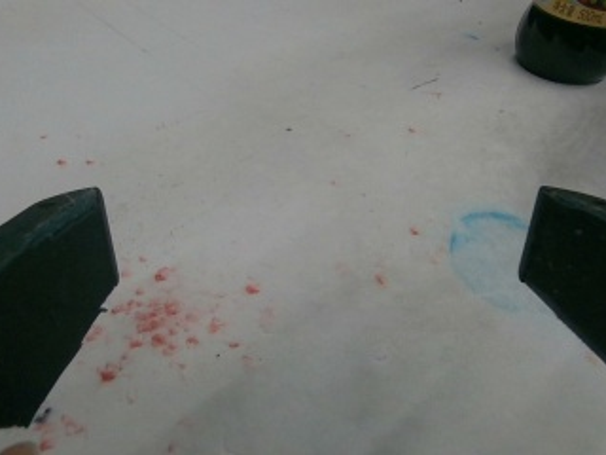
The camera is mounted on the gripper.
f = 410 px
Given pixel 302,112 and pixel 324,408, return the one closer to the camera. pixel 324,408
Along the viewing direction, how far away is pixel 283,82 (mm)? about 241 millimeters
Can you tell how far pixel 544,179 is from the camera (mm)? about 192 millimeters
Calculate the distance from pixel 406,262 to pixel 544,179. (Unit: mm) about 91 millimeters
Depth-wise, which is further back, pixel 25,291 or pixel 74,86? pixel 74,86
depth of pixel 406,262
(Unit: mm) about 154 millimeters
